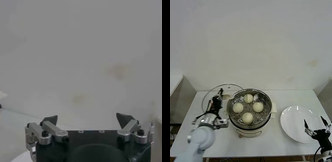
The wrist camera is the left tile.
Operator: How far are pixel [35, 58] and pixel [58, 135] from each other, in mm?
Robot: The estimated distance from pixel [58, 135] to pixel [35, 58] is 605 mm.
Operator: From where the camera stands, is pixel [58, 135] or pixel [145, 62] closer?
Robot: Between pixel [58, 135] and pixel [145, 62], the lens is nearest to pixel [58, 135].
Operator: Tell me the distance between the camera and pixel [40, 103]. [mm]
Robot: The distance from the camera to pixel [40, 103] comes out to 707 mm.
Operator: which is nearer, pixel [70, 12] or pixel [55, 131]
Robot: Weighing pixel [70, 12] against pixel [55, 131] for camera distance, the nearer is pixel [55, 131].
